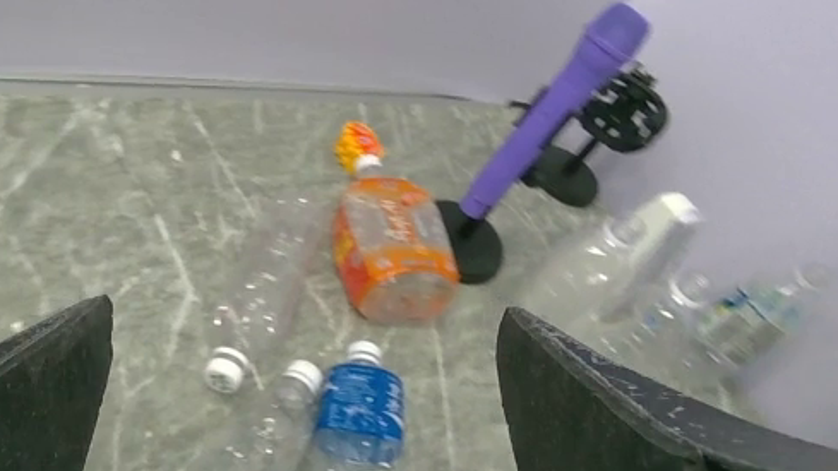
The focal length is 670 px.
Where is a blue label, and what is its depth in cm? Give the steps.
Position in the image: (360, 417)
Edges: (357, 459), (365, 365)
Span in pixels = √((365 − 357)² + (459 − 365)²) = 94 px
True span ≈ 7.5 cm
Distance from the camera = focal length × true span / span in pixels = 670 × 7.5 / 94 = 53.5 cm
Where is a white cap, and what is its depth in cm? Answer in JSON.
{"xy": [300, 369], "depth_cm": 54.5}
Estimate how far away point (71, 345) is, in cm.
12.6
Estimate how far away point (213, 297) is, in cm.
61.1
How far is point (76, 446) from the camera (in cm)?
12.9
